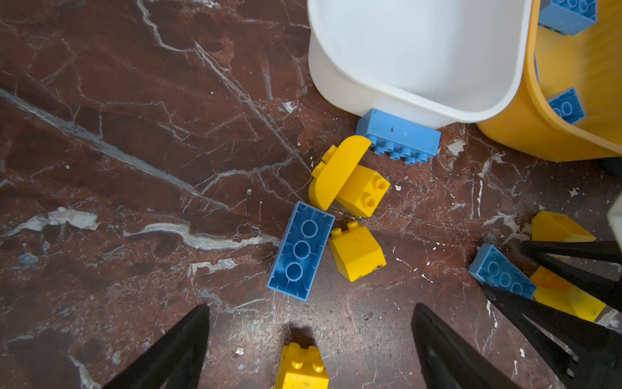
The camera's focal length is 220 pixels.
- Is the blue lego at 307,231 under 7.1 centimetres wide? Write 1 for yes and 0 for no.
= 1
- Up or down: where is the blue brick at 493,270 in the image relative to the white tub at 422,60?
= down
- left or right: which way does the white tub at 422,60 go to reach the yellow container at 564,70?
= right
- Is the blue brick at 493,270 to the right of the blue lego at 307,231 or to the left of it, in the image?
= right
